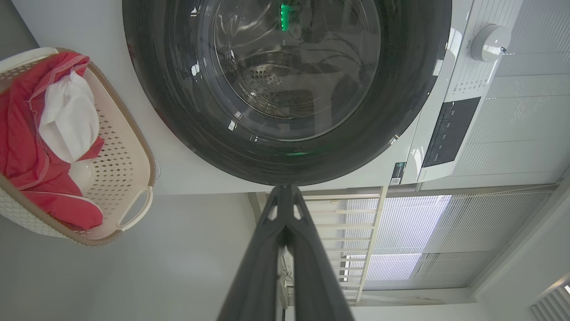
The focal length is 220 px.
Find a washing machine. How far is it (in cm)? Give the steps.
Pixel: (319, 94)
Endpoints: (147, 96), (484, 96)
Size in the image = 484 - 147 = 337 px
Actual size ≈ 61.7 cm
Distance = focal length × actual size / size in the image = 220 × 61.7 / 337 = 40.3 cm
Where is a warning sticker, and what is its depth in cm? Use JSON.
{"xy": [401, 165], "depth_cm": 47.7}
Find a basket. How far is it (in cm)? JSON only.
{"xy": [123, 164], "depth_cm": 46.9}
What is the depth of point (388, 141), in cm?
39.2
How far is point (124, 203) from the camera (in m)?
0.414
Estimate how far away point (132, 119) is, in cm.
43.0
